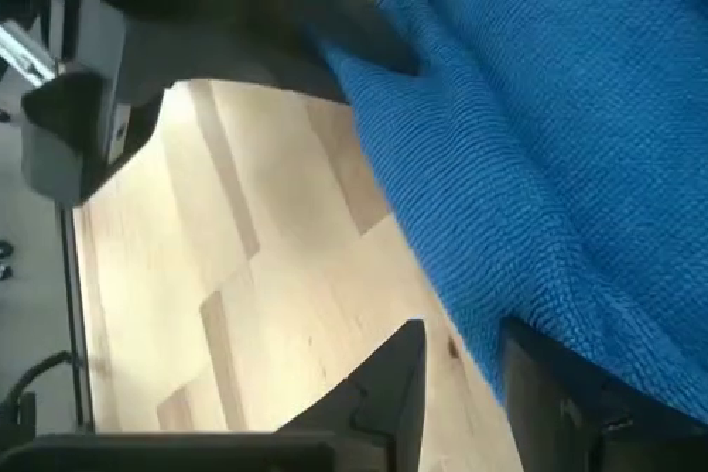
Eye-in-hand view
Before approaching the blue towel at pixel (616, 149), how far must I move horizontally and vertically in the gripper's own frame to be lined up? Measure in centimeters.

3.5 centimeters to the right and 4.2 centimeters up.

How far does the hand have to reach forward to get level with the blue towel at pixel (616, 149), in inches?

About 0.4 inches.

